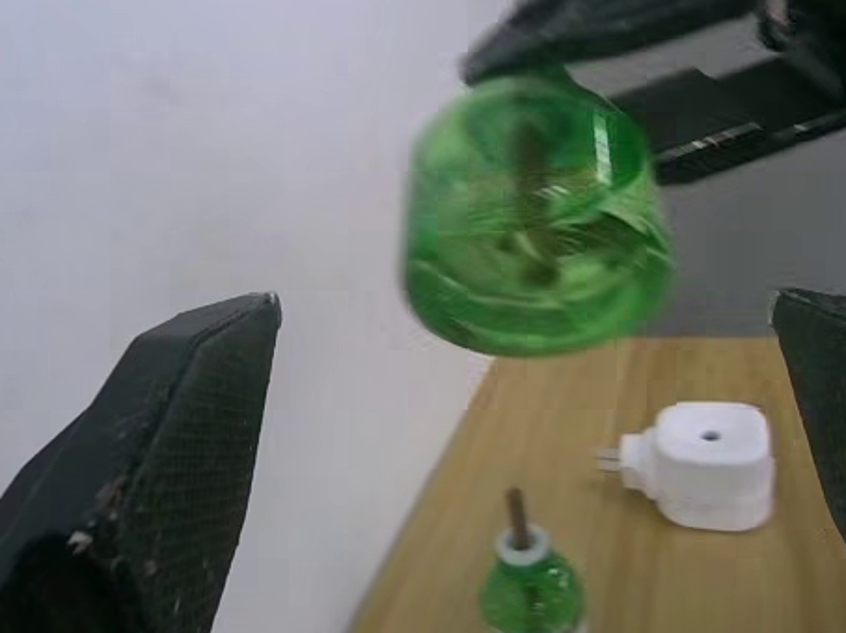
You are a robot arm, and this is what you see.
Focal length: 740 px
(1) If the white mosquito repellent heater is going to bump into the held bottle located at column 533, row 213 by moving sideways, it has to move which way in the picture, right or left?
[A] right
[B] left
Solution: [B] left
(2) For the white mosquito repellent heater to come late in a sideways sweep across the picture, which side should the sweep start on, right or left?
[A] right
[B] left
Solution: [B] left
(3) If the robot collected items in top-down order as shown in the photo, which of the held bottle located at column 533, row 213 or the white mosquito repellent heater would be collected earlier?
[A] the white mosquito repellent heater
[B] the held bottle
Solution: [B] the held bottle
